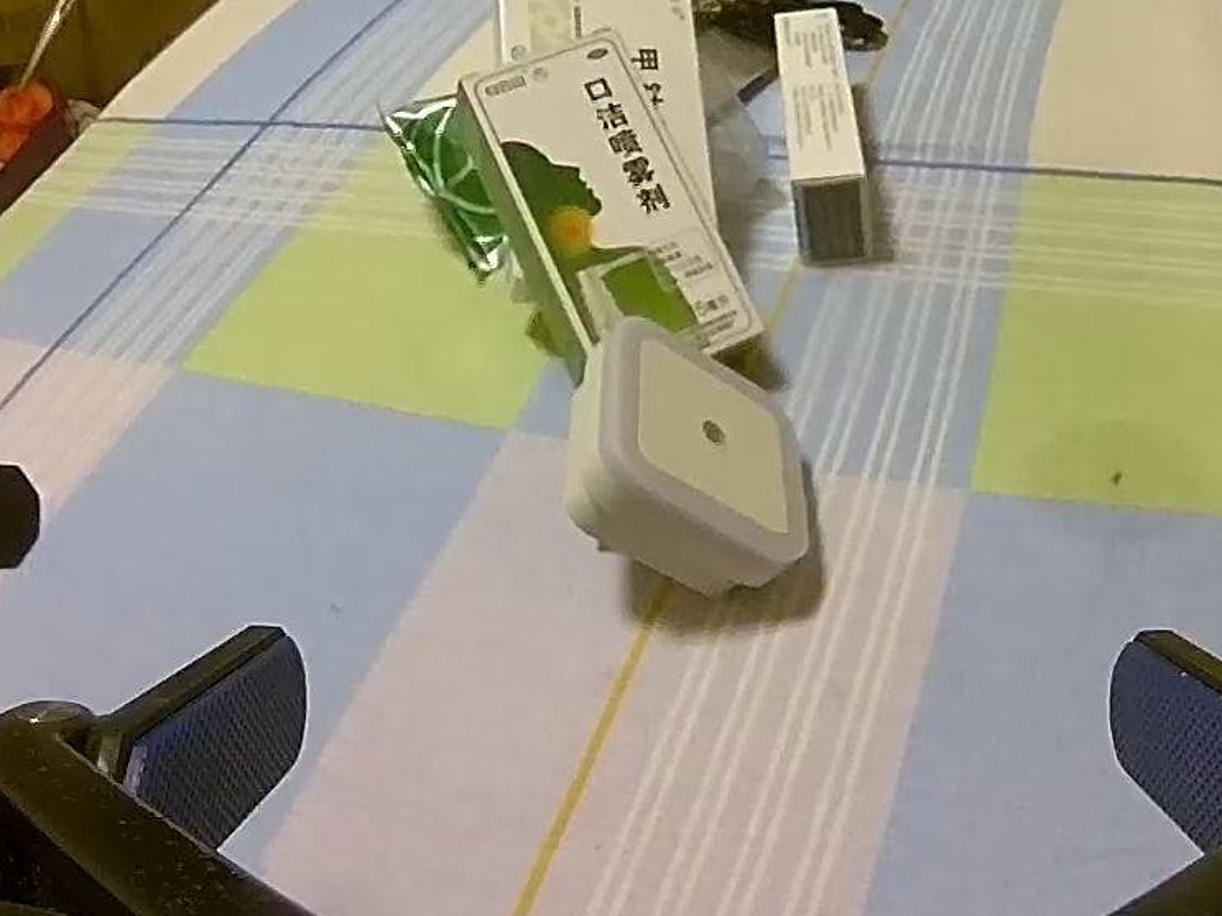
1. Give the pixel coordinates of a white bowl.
not in frame
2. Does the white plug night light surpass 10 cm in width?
no
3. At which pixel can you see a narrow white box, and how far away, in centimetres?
(824,138), 44 cm
